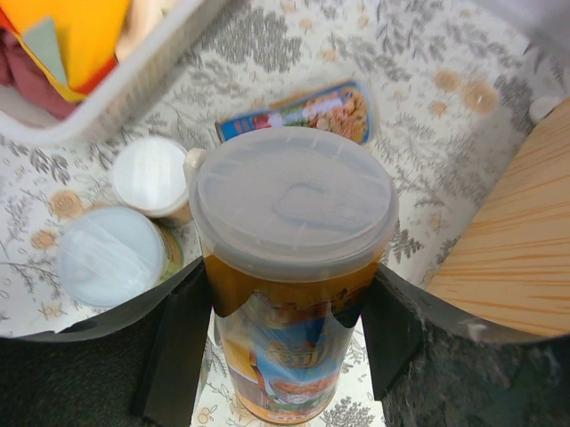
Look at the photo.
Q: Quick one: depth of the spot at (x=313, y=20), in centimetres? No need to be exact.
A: 40 centimetres
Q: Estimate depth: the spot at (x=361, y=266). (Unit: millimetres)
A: 99 millimetres
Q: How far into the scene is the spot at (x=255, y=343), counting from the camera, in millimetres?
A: 122 millimetres
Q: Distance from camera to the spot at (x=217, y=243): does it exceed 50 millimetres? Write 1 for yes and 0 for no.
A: 1
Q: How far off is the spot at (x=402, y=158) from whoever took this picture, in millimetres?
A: 378 millimetres
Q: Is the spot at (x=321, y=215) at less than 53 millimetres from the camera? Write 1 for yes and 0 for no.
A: 0
